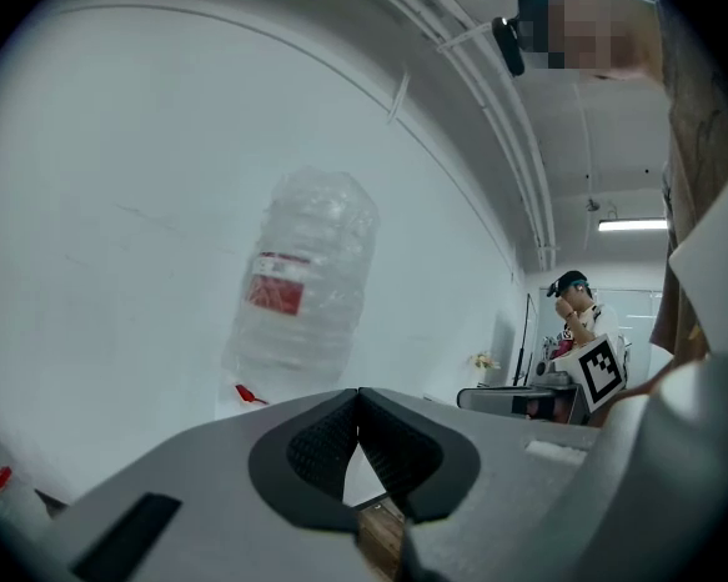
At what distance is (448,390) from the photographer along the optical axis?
116.7 centimetres

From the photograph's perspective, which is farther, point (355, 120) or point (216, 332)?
point (355, 120)

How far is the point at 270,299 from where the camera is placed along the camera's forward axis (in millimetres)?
304

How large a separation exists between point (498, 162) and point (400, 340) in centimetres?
221.4

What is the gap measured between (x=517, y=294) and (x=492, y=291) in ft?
4.936

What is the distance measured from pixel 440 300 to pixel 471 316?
1.695 ft

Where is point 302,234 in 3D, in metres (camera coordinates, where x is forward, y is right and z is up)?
(0.313, -0.107, 0.100)

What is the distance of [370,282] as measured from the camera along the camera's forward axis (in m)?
0.729

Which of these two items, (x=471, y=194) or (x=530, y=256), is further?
(x=530, y=256)

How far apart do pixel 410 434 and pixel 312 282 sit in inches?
11.22

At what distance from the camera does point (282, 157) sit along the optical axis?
1.658 feet

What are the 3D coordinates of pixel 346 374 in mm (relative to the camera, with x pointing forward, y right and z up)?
(659, -63, -306)

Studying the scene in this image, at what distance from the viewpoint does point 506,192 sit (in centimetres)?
198.4

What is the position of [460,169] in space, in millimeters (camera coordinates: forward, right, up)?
(1301, 794, 1000)

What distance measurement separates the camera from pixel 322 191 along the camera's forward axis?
12.30 inches

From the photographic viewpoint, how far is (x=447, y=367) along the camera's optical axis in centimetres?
113.0

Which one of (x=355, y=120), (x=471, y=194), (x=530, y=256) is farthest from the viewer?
(x=530, y=256)

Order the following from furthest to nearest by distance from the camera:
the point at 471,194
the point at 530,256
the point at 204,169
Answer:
1. the point at 530,256
2. the point at 471,194
3. the point at 204,169

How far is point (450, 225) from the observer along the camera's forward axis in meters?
1.135

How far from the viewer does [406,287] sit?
86.0cm

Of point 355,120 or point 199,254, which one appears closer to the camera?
point 199,254

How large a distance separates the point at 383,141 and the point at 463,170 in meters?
0.989

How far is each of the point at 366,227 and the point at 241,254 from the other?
0.345 metres
